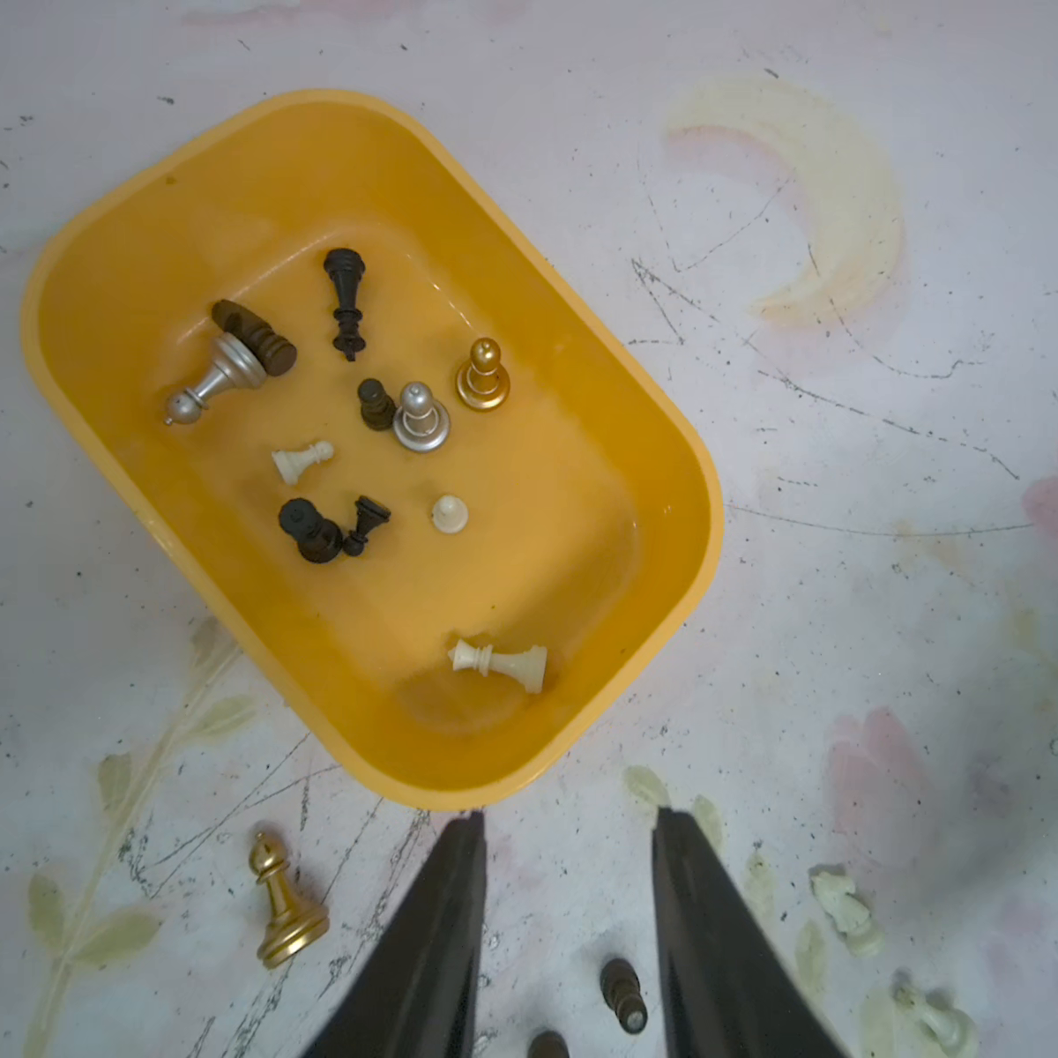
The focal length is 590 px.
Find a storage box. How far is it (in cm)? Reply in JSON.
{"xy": [102, 274], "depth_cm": 22.0}
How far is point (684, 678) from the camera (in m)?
0.27
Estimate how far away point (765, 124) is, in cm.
34.6
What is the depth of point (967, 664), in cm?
29.4
